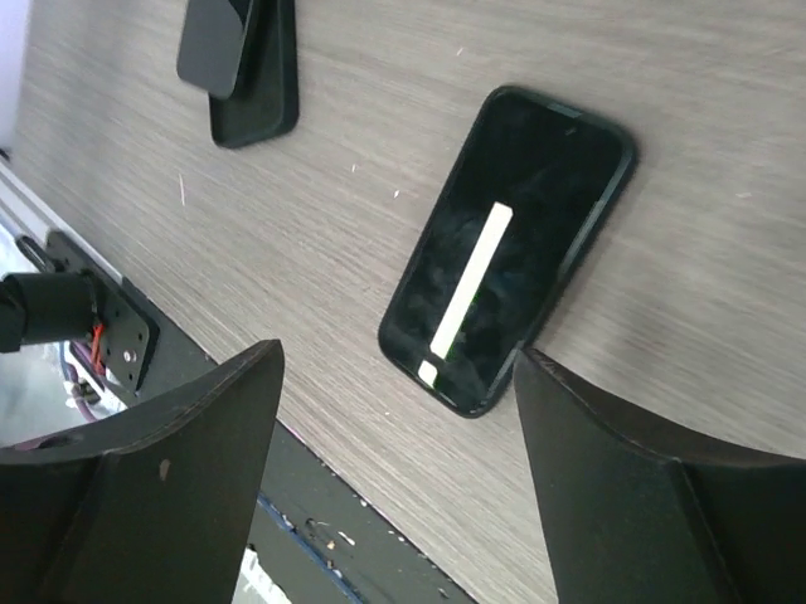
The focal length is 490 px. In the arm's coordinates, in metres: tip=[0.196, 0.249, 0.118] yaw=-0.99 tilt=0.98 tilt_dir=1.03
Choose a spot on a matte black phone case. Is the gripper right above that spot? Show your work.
Matte black phone case: pixel (592, 225)
Going straight down, the gripper lands at: (511, 335)
Gap right in the image: about 0.036 m
Gap up in the image: about 0.048 m
Image right, in the arm's axes = (cos(yaw), sin(yaw)) = (cos(-0.99), sin(-0.99)) = (0.549, -0.836)
Image up, in the arm's axes = (-sin(yaw), cos(yaw)) = (0.836, 0.549)
Move = gap right * image right + gap up * image up = 0.036 * (0.549, -0.836) + 0.048 * (0.836, 0.549) = (0.060, -0.004) m
Target = tip + move = (0.196, 0.249) + (0.060, -0.004) = (0.256, 0.245) m
Distance to move = sqrt(0.060^2 + (-0.004)^2) = 0.060 m
Lined up (within 0.02 m)? 0.060 >= 0.02, so no
